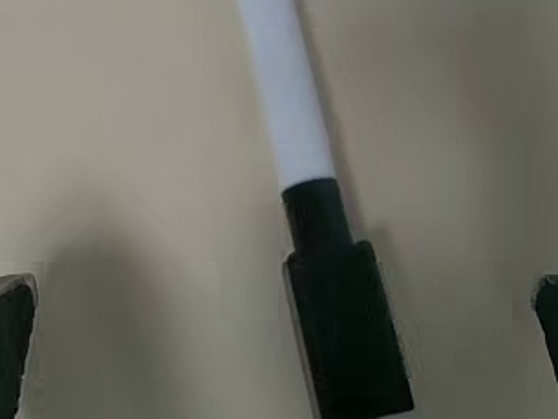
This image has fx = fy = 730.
How far away from the viewer does the white-bodied marker seen at (266, 32) sit?
Answer:
Around 11.4 cm
Please tell me the depth of the point at (52, 225) as seen from the camera.
Answer:
Around 11.0 cm
the depth at the point at (544, 136)?
Answer:
Around 11.8 cm
From where this photo was taken, how far away is the point at (68, 204)?
Answer:
Around 11.1 cm
How far away does the point at (443, 333) sit from the point where this was shot?
Answer:
Around 10.8 cm
Measure the white-bodied marker seen at (266, 32) to the point at (544, 136), straight line.
Answer:
Around 4.7 cm
Measure the point at (249, 405) to the point at (401, 118), straight line.
Answer:
Around 5.0 cm
